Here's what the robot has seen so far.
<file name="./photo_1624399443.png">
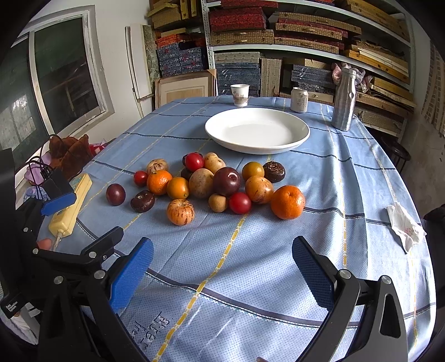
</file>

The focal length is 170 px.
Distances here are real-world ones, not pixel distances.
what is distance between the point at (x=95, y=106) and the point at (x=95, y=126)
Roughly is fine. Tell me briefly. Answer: Close to 209 mm.
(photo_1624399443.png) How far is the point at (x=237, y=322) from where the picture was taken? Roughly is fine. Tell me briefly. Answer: Approximately 125 mm.
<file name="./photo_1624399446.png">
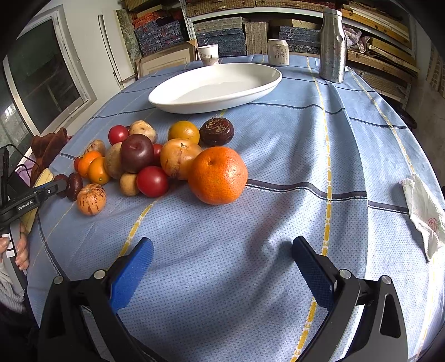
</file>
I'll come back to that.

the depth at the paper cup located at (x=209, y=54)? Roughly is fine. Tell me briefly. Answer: The paper cup located at (x=209, y=54) sits about 427 mm away.
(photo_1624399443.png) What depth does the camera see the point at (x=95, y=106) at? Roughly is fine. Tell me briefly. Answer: 1030 mm, roughly.
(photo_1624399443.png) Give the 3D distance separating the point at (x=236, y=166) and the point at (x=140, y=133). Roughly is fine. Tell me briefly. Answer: About 384 mm apart.
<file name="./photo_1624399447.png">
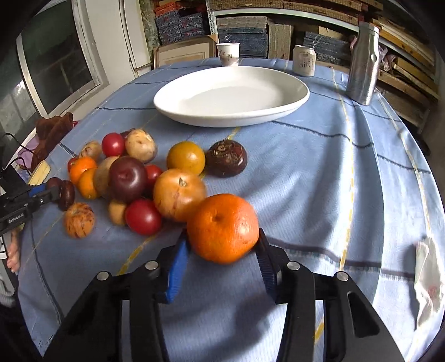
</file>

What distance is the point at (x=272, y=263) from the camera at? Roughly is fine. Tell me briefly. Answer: It's about 78 mm away.
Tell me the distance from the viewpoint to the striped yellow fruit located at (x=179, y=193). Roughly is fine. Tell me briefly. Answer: Depth: 119 mm.
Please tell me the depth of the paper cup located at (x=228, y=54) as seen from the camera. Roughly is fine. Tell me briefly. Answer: Looks like 395 mm.
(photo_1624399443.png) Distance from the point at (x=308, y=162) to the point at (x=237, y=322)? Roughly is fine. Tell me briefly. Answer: They're about 313 mm apart.
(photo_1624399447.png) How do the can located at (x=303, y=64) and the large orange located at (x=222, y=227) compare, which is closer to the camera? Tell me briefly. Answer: the large orange
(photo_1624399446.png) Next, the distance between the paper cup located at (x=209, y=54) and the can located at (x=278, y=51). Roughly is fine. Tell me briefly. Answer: roughly 221 mm
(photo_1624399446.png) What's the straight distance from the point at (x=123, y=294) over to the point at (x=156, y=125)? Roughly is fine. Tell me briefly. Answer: It's about 260 mm.
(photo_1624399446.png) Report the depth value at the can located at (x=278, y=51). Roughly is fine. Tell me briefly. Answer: I'd estimate 358 mm.
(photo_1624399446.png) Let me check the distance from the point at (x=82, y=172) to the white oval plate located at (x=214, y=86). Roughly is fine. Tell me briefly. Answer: It comes to 298 mm.
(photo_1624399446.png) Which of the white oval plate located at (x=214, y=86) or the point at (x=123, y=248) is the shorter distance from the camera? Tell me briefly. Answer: The point at (x=123, y=248) sits closer.
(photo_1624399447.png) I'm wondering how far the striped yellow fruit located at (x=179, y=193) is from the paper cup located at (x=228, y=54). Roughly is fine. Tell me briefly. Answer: 493 mm or so.
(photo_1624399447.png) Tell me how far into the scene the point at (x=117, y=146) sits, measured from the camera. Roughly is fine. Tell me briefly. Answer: Estimated at 165 mm.
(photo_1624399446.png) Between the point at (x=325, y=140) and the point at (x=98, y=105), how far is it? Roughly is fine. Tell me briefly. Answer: About 1617 mm apart.
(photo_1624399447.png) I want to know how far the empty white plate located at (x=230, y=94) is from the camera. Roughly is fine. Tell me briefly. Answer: 277 mm from the camera.
